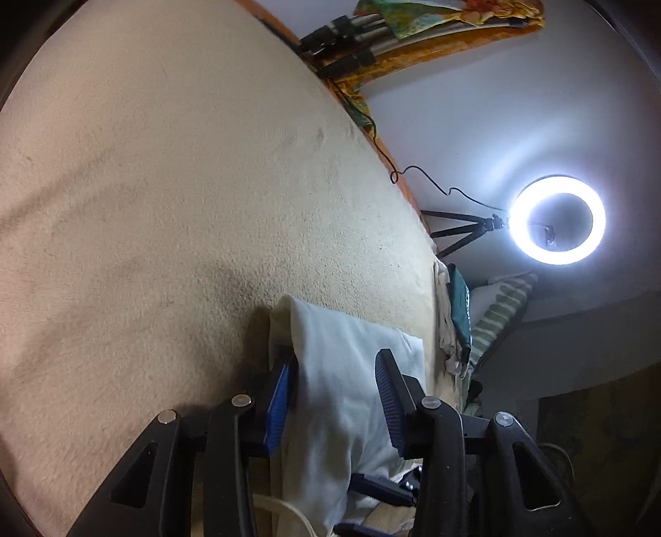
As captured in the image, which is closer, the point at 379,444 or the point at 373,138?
the point at 379,444

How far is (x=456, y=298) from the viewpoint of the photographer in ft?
1.531

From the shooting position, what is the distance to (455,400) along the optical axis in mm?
604

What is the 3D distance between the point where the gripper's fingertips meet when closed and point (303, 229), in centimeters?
7.8

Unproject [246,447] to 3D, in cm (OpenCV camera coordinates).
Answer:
(-2.7, 5.0, 6.3)

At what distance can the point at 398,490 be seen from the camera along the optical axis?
0.134 meters

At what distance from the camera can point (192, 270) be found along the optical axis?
0.303 ft

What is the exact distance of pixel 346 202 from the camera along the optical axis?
0.214m

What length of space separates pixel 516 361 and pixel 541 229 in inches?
53.52

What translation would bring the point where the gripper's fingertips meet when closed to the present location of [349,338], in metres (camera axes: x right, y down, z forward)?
(0.009, -0.004, 0.016)

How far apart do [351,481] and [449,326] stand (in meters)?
0.394

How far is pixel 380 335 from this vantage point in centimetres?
18.5

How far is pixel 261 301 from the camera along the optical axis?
12.1 centimetres

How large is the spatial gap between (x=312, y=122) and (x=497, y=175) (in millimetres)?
443

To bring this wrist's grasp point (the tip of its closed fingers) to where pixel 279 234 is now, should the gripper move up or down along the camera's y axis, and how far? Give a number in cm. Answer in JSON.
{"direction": "up", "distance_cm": 6.4}

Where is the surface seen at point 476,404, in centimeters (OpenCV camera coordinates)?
(59.9, 49.8, 86.0)

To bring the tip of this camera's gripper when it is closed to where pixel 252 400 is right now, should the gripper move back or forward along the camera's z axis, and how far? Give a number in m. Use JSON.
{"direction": "back", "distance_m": 0.053}

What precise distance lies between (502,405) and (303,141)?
1.895 metres

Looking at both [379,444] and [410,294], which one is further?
[410,294]

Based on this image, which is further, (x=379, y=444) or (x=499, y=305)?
(x=499, y=305)

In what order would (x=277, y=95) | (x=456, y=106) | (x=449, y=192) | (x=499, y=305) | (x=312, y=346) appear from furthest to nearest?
(x=499, y=305) → (x=449, y=192) → (x=456, y=106) → (x=277, y=95) → (x=312, y=346)

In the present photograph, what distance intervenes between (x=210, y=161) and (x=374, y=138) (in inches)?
12.80

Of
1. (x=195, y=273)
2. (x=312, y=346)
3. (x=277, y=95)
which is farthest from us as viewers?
(x=277, y=95)

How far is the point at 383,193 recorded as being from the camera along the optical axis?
12.37 inches

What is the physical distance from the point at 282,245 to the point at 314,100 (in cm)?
16.9

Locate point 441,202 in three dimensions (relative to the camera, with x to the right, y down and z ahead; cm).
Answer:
(25.4, -19.7, 54.0)

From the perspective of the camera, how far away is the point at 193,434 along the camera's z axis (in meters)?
0.063
